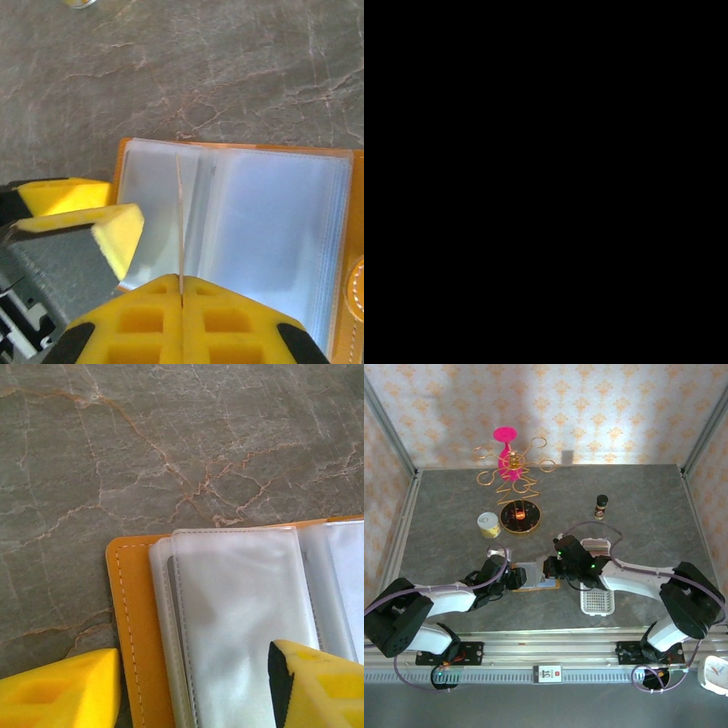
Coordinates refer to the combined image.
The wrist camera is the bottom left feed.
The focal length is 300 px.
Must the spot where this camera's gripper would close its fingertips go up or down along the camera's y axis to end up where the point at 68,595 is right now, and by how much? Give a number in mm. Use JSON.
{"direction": "up", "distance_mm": 20}

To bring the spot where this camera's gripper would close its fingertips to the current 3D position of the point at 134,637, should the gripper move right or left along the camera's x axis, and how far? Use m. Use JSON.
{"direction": "left", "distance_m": 0.020}

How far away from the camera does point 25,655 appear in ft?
0.285

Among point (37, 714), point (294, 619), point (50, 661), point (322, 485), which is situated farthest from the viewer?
point (322, 485)

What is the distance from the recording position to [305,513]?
0.458ft

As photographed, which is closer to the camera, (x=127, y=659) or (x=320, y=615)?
(x=127, y=659)

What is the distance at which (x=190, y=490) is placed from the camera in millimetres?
119

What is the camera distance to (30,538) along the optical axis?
0.094m

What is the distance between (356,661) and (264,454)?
9.8 cm

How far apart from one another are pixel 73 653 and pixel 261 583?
67mm

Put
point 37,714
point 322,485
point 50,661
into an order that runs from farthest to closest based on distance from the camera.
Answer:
point 322,485 > point 50,661 > point 37,714

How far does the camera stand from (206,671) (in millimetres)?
95

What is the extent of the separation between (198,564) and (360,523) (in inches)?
3.45

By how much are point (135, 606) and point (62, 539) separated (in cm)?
3.2

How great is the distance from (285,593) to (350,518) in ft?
0.229

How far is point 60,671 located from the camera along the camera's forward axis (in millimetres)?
75

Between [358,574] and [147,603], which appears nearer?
[147,603]

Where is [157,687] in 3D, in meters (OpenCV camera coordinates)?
(-0.008, 0.045, 0.094)

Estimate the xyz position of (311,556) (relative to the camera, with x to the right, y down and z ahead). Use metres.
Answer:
(0.054, 0.004, 0.122)

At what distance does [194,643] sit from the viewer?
0.312ft

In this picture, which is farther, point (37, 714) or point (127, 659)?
point (127, 659)

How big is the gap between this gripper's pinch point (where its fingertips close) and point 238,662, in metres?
0.015

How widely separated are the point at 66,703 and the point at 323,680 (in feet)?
0.183

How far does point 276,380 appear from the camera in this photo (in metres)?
0.152

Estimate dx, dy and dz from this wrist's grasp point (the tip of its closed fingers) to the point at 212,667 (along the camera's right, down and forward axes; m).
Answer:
(0.005, 0.004, 0.002)

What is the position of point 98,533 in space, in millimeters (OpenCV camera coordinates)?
(-28, -4, 102)

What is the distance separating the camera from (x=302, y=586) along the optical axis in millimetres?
115
